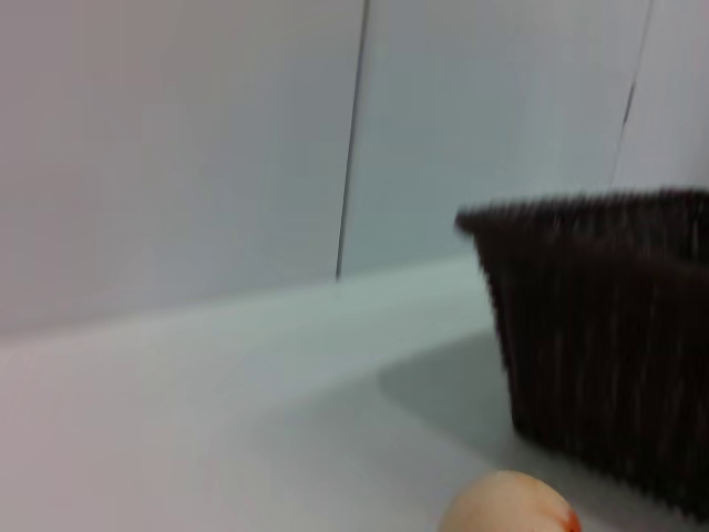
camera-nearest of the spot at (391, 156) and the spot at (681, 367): the spot at (681, 367)
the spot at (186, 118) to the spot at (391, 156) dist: 21 cm
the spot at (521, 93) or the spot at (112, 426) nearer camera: the spot at (112, 426)
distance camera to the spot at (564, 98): 77 cm
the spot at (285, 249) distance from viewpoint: 60 cm
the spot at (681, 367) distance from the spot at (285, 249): 34 cm
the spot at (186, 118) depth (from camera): 49 cm
